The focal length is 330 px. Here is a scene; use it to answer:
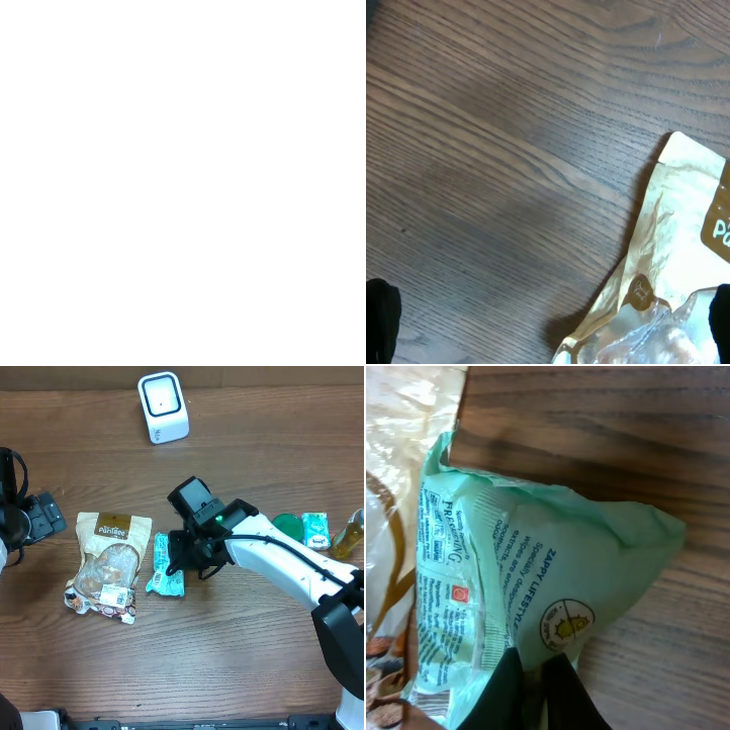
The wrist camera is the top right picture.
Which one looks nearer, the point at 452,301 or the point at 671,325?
the point at 671,325

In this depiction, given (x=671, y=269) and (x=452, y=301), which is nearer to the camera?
(x=671, y=269)

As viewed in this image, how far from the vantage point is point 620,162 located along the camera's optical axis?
239 millimetres

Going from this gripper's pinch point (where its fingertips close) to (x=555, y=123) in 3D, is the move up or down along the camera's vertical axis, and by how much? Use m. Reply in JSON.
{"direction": "up", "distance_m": 0.076}

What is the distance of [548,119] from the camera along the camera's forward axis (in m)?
0.236

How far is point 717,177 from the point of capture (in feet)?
0.738

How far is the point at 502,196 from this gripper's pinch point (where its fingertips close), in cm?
14.9

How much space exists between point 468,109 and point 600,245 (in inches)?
5.38

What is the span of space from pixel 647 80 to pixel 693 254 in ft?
0.410

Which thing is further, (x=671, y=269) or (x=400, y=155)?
(x=400, y=155)

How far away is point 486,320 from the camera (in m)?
0.244

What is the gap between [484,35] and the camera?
23.1 cm

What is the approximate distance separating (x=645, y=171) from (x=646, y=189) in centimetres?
1.3

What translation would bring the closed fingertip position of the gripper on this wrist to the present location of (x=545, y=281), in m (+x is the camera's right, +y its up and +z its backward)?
(-0.002, -0.040, -0.148)

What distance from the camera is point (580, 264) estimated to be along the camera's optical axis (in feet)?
0.797

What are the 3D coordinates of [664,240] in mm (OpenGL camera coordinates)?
(80, -40, -223)

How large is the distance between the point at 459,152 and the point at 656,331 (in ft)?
0.593

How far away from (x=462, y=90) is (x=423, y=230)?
104 mm

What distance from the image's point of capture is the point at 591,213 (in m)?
0.241

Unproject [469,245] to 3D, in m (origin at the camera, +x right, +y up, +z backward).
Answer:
(-0.057, -0.046, -0.240)

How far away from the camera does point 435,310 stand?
24.2 cm

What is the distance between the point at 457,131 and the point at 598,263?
14.1 cm

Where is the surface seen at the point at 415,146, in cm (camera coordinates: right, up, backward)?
(-9.4, 2.6, -23.5)

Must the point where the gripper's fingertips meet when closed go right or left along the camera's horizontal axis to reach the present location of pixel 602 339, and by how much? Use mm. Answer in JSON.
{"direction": "right", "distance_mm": 35}

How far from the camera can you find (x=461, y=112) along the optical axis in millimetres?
234
